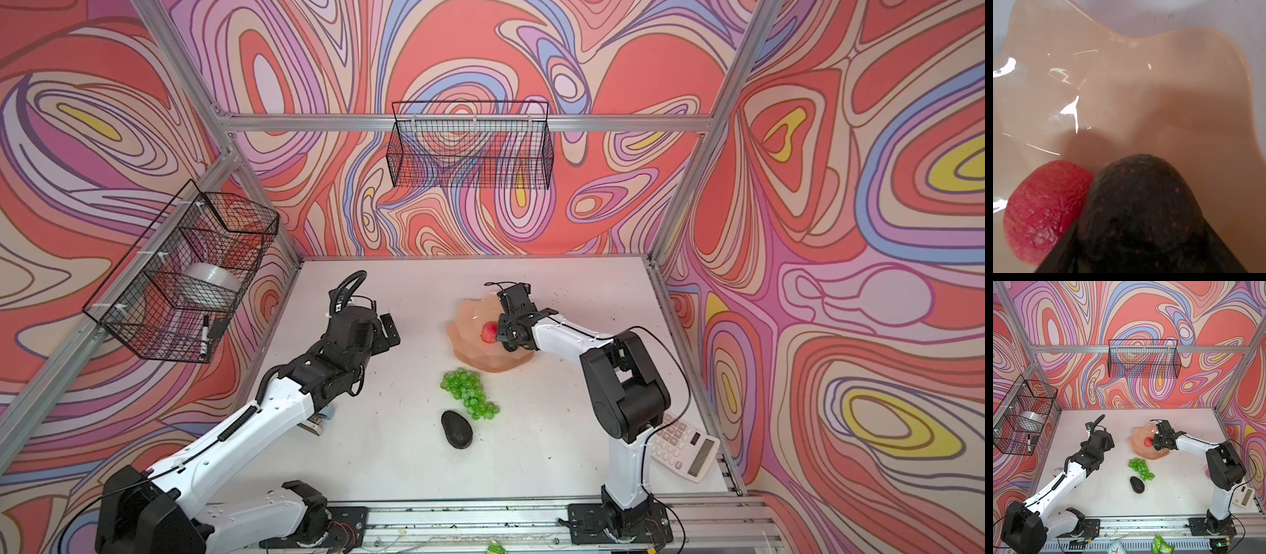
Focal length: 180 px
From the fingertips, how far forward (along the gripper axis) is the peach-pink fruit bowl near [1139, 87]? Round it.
4 centimetres
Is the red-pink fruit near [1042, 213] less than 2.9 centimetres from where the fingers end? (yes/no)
no
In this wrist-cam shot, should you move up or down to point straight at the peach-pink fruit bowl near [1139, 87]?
up
